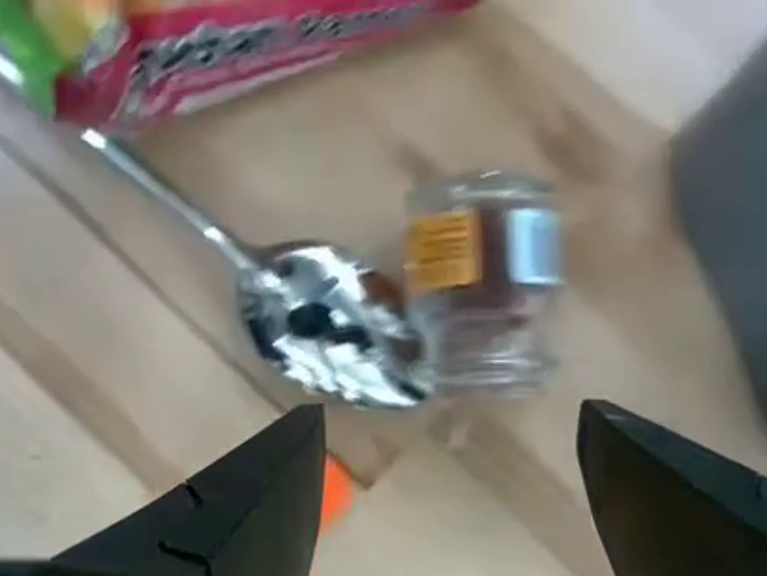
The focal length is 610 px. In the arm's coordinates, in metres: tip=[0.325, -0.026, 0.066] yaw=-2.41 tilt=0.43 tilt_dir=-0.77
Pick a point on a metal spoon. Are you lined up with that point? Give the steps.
Metal spoon: pixel (321, 304)
Going straight down, the gripper lands at: (450, 411)
Error right in the picture ≈ -0.038 m
Error up in the picture ≈ 0.031 m
Picture right, in the arm's axes = (cos(yaw), sin(yaw)) = (cos(-2.41), sin(-2.41)) = (-0.744, -0.668)
Picture up, in the arm's axes = (-sin(yaw), cos(yaw)) = (0.668, -0.744)
Move = error right × picture right + error up × picture up = -0.038 × (-0.744, -0.668) + 0.031 × (0.668, -0.744) = (0.049, 0.002) m
New position = tip + move = (0.325, -0.026) + (0.049, 0.002) = (0.374, -0.024) m
Distance to move = √(0.049² + 0.002²) = 0.049 m
Lined up (within 0.02 m)? 0.049 ≥ 0.02, so no
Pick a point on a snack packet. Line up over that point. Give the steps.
Snack packet: pixel (130, 62)
Going straight down, the gripper lands at: (450, 411)
Error right in the picture ≈ -0.077 m
Error up in the picture ≈ 0.082 m
Picture right, in the arm's axes = (cos(yaw), sin(yaw)) = (cos(-2.41), sin(-2.41)) = (-0.744, -0.668)
Picture up, in the arm's axes = (-sin(yaw), cos(yaw)) = (0.668, -0.744)
Move = error right × picture right + error up × picture up = -0.077 × (-0.744, -0.668) + 0.082 × (0.668, -0.744) = (0.112, -0.010) m
New position = tip + move = (0.325, -0.026) + (0.112, -0.010) = (0.437, -0.036) m
Distance to move = √(0.112² + (-0.010)²) = 0.112 m
Lined up before the move (within 0.02 m)? 0.112 ≥ 0.02, so no
